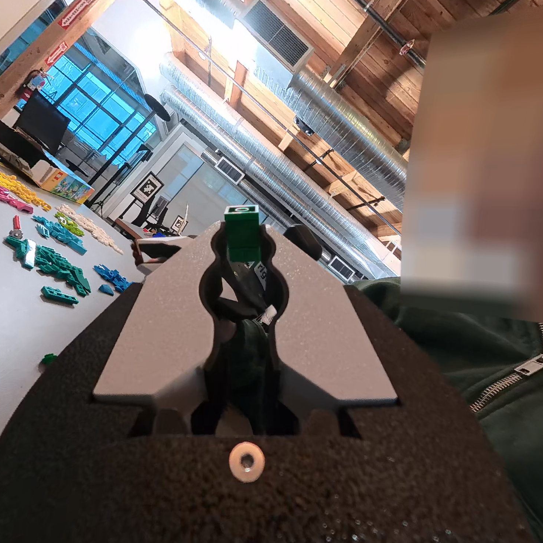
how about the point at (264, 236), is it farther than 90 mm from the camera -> yes
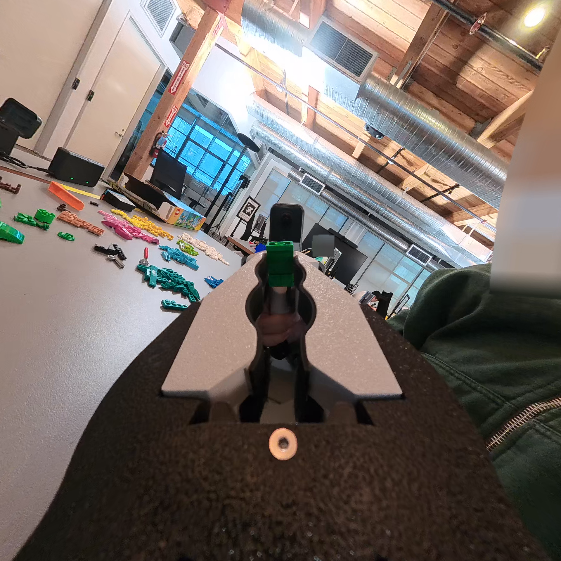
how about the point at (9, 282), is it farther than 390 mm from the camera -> no
